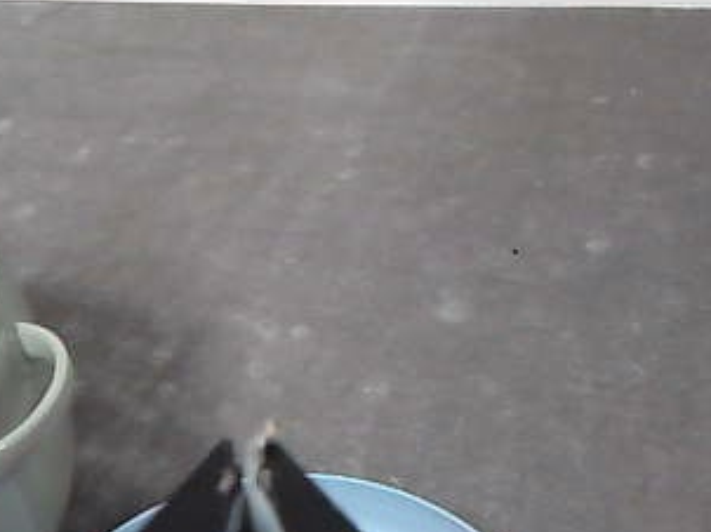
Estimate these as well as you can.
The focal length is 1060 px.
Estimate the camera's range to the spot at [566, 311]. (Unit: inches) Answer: 20.4 inches
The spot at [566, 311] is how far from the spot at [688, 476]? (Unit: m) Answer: 0.107 meters
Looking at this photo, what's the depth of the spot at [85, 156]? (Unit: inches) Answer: 26.4 inches
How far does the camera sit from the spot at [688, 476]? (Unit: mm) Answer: 436 millimeters
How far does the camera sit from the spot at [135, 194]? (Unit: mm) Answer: 632 millimeters
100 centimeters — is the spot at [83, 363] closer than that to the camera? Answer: yes
